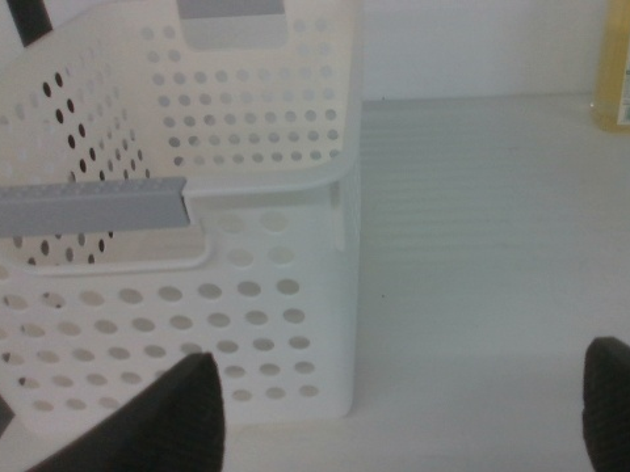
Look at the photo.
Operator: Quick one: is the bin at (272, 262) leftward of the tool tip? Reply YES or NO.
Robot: YES.
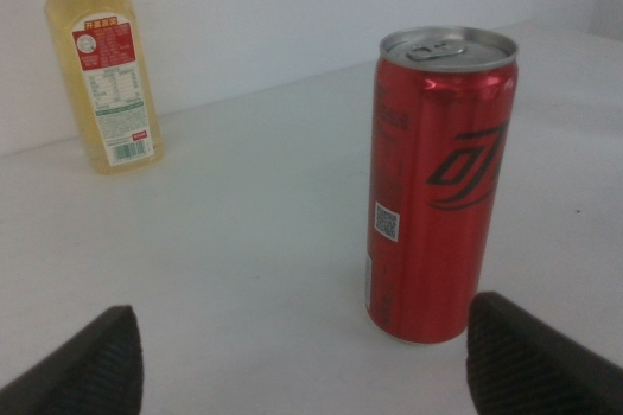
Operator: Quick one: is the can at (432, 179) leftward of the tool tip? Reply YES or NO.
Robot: NO.
